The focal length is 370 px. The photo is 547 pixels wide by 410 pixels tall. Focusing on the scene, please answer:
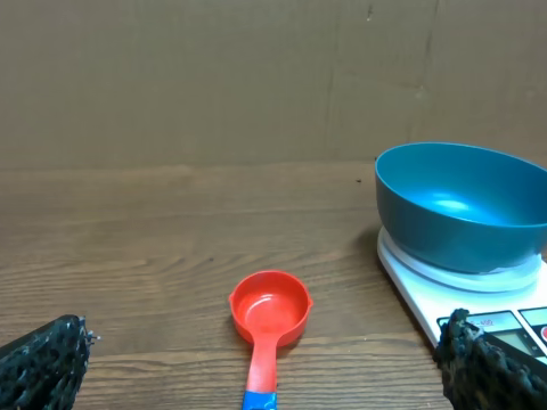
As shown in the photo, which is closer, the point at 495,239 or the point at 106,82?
the point at 495,239

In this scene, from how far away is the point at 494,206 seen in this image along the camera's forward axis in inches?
15.36

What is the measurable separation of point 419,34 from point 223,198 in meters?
0.377

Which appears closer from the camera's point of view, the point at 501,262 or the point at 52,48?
the point at 501,262

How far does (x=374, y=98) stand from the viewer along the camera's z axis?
588 millimetres

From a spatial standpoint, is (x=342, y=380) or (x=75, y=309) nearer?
(x=342, y=380)

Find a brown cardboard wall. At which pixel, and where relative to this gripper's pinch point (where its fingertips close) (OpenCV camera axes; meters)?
[244,79], offset (-0.041, -0.221, 0.454)

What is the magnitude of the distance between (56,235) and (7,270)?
67 millimetres

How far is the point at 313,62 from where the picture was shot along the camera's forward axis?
0.550 metres

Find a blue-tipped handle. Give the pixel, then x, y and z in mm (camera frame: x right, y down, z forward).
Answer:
[261, 371], at (-8, 115, 253)

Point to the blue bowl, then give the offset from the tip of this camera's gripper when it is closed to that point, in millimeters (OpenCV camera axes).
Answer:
(473, 207), offset (219, -31, 307)

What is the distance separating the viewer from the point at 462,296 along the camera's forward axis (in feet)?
1.034

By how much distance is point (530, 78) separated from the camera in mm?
600

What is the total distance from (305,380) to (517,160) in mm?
299

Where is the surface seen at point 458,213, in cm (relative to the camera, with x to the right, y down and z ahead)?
(20.0, 0.9, 40.1)

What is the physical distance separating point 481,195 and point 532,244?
127 mm

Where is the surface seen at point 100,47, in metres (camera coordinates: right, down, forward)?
(-0.236, -0.216, 0.500)

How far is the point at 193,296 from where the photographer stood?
344mm

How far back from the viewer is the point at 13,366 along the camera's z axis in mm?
69

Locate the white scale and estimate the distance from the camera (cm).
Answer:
(496, 302), 31.1 cm

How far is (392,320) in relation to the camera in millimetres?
322
